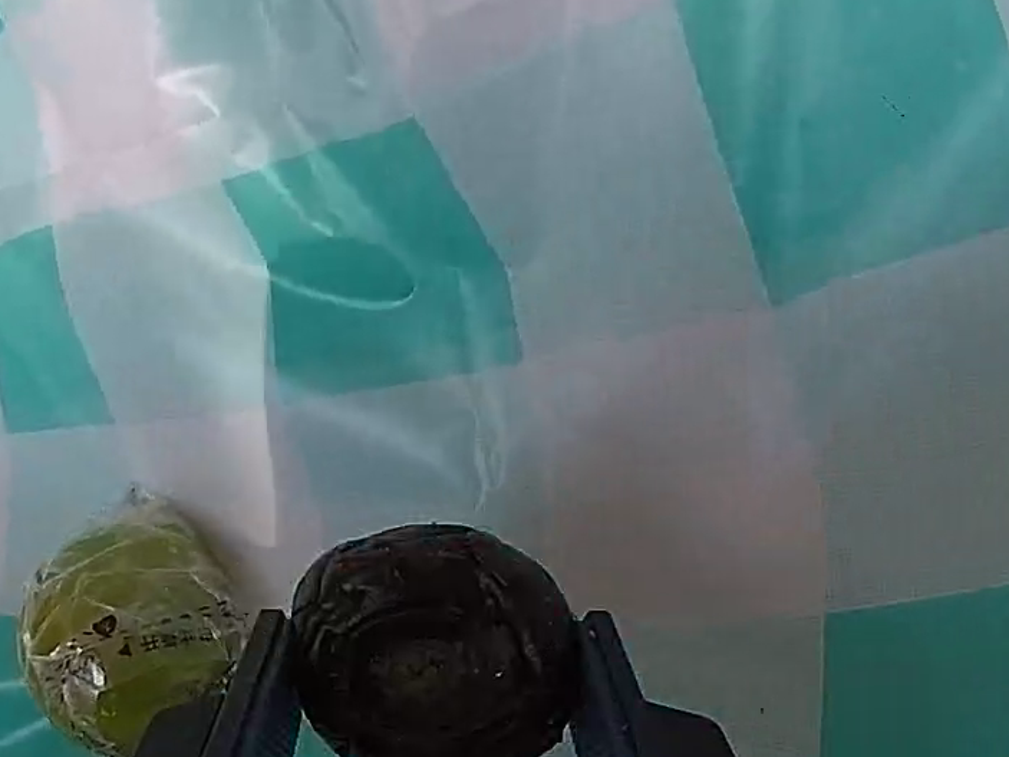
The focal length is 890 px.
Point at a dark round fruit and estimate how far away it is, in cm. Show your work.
Pixel: (429, 675)
Edges: (289, 656), (579, 656)
Size in pixels = 579 - 289 = 290 px
True size ~ 3.7 cm
Distance from the camera = focal length * true size / size in pixels = 890 * 3.7 / 290 = 11.4 cm
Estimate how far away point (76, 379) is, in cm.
23.0
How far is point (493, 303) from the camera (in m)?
0.182
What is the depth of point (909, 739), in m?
0.116
